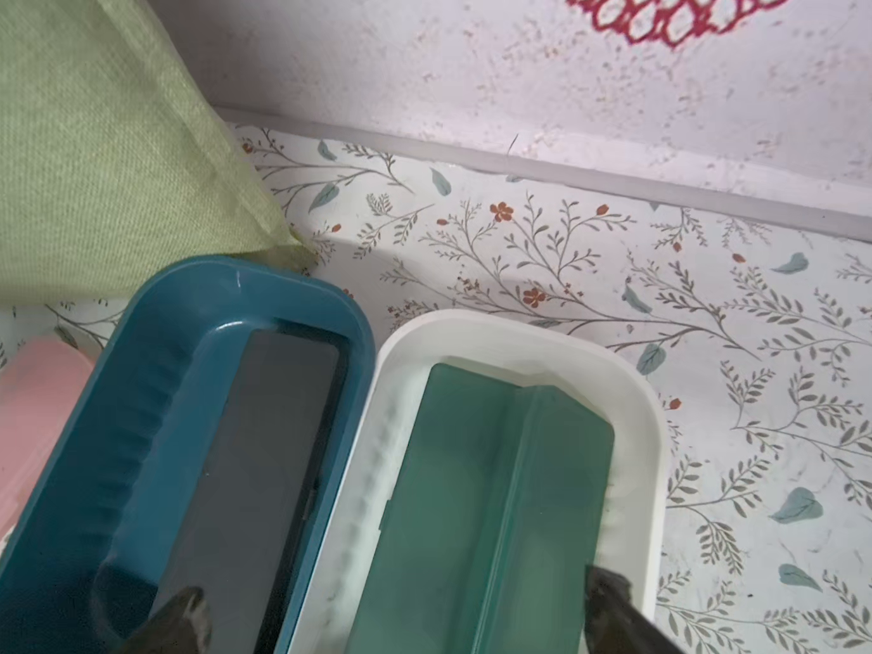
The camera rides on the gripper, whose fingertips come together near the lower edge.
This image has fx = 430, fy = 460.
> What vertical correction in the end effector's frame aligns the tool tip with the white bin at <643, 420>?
down by 4.0 centimetres
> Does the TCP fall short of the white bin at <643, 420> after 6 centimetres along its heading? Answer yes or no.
yes
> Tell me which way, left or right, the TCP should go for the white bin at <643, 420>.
right
